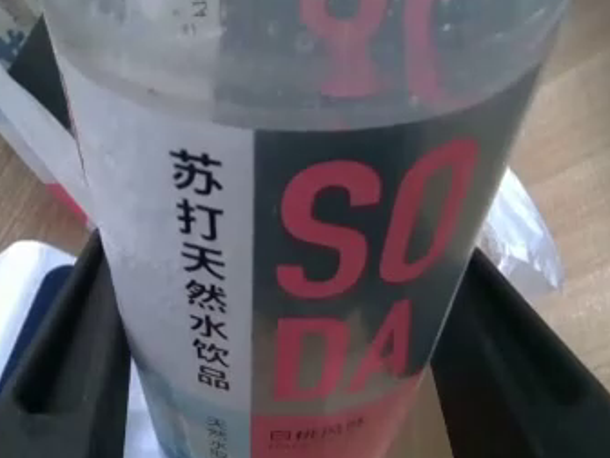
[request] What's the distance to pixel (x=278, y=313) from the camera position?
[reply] about 0.071 meters
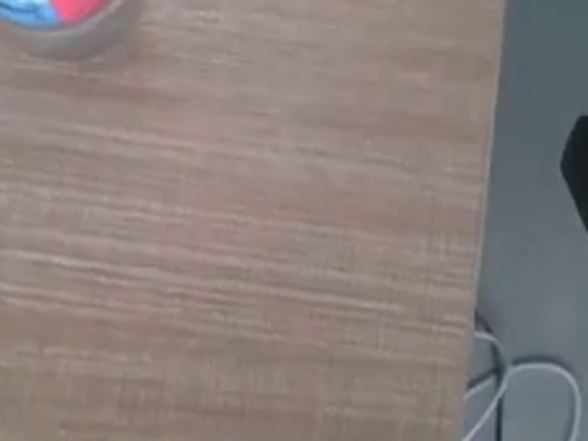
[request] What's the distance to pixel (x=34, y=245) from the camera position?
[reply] about 0.300 meters
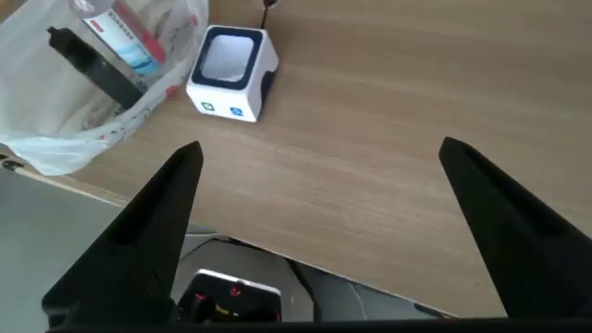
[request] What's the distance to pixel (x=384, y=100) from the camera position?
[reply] about 0.414 meters
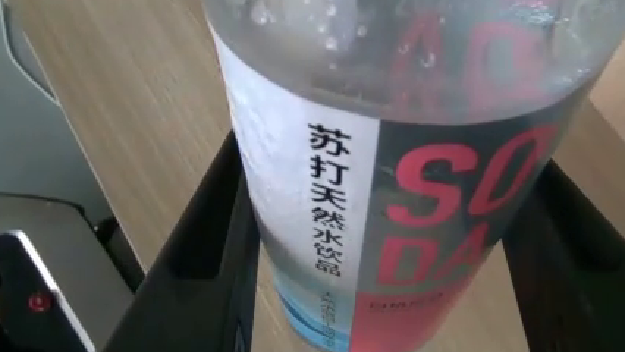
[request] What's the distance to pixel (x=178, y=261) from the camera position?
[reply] about 0.083 meters
